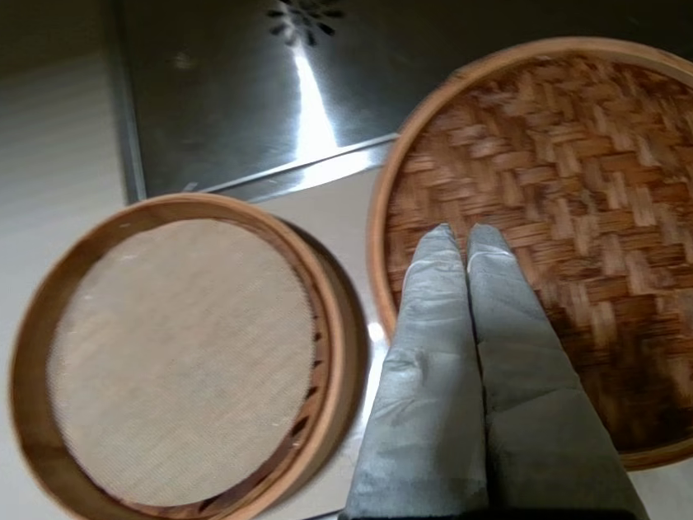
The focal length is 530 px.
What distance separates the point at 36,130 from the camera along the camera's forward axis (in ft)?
1.963

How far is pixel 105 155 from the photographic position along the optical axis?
0.571 meters

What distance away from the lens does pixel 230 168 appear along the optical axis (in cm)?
54.0

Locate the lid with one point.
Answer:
[629,222]

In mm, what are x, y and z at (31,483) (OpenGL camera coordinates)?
(-273, -195, -498)

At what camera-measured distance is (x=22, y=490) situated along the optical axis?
0.499m

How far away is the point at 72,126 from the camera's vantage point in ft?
1.932

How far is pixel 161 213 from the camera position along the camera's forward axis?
0.462 metres

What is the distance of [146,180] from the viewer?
559 mm

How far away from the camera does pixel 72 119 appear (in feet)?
1.939
